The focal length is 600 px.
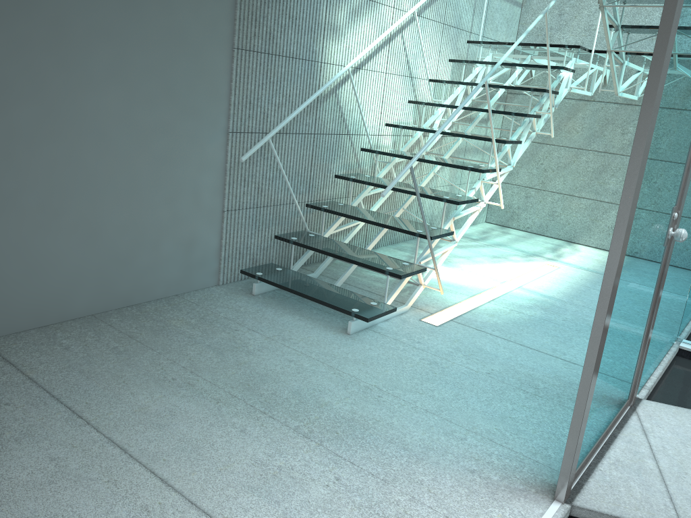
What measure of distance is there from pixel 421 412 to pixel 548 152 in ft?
12.3

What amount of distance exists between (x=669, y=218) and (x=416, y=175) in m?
2.55

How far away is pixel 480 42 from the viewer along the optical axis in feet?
14.3

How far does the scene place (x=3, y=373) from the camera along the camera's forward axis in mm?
2068

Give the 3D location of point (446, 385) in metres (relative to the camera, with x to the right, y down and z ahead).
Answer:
(0.40, 0.58, 2.34)

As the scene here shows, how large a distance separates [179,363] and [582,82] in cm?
420

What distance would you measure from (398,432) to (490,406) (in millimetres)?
436

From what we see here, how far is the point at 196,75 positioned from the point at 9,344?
1393 mm

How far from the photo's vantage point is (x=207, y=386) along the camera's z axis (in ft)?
6.99

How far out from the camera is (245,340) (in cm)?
254

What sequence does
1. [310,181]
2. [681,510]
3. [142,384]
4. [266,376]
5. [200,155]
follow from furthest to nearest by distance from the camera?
[310,181]
[200,155]
[266,376]
[142,384]
[681,510]

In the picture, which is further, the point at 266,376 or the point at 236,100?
the point at 236,100

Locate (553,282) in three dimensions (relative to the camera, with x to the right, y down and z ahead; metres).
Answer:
(1.37, 0.29, 3.95)

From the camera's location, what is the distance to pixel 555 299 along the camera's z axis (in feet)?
11.8

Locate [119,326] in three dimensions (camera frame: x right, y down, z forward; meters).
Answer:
(-0.96, 0.38, 2.54)

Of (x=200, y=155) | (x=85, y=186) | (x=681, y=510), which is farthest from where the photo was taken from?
(x=200, y=155)

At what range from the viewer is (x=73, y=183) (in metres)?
2.42

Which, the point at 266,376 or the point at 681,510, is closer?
the point at 681,510

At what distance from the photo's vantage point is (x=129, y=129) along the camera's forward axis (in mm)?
2567

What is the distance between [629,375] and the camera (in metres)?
2.19

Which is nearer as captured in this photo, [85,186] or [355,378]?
[355,378]

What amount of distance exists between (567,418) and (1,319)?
85.9 inches

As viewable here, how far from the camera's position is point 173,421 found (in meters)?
1.90
